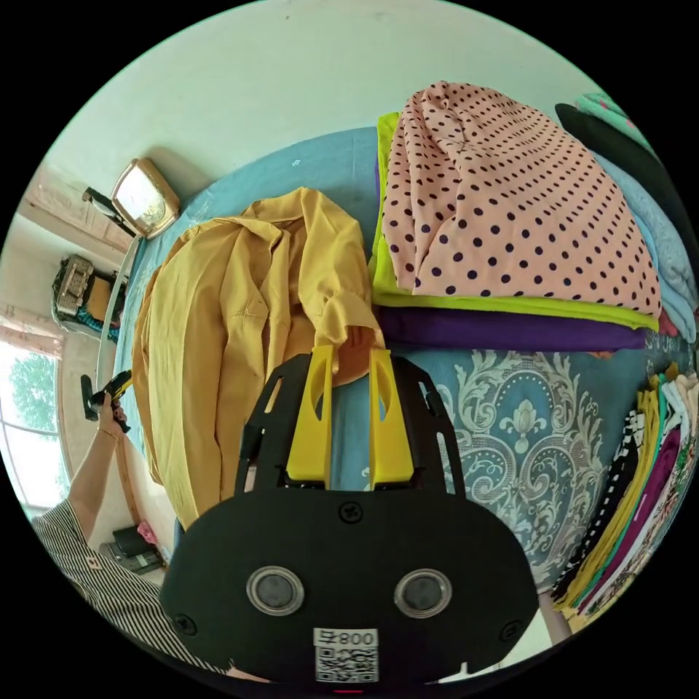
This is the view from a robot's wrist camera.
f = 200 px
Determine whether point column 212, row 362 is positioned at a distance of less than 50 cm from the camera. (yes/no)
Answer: Yes
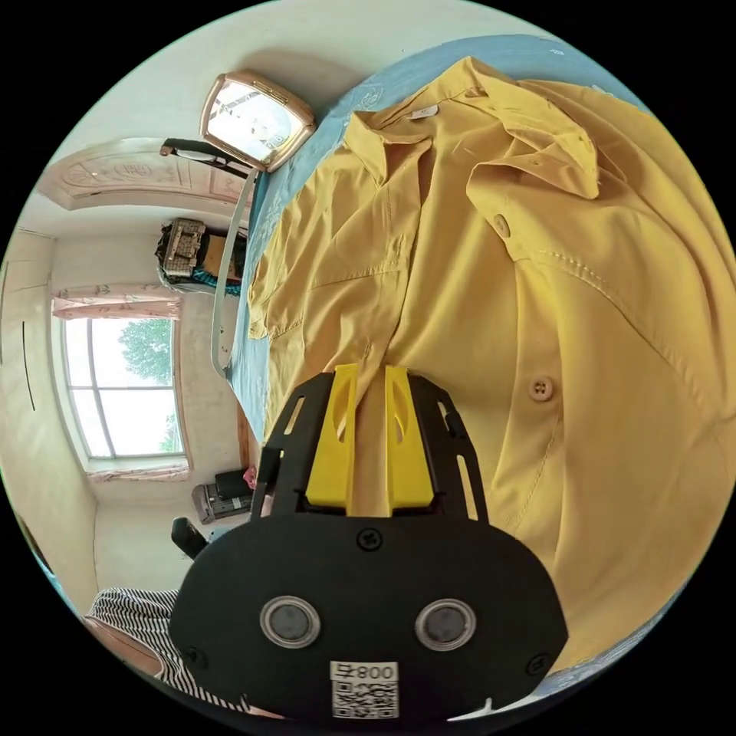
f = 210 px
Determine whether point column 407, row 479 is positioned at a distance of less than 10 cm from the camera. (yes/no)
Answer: Yes
